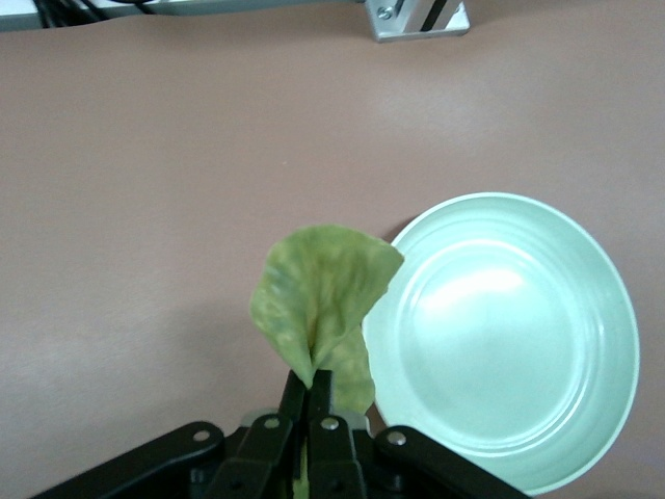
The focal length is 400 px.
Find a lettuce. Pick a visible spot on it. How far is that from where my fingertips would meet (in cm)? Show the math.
Where the fingertips would meet: pixel (310, 406), depth ≈ 16.4 cm
Lettuce: pixel (326, 274), depth ≈ 15.4 cm
Forward = object depth - fingertip depth = 15.4 - 16.4 = -1.0 cm
Right of the fingertips ≈ 0.7 cm
Down from the fingertips ≈ -5.4 cm
Total distance = √(forward² + right² + down²) = √((-1.0)² + 0.7² + (-5.4)²) = 5.5 cm
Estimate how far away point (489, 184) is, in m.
0.31
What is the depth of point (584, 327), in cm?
29.4
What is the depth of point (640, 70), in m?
0.36
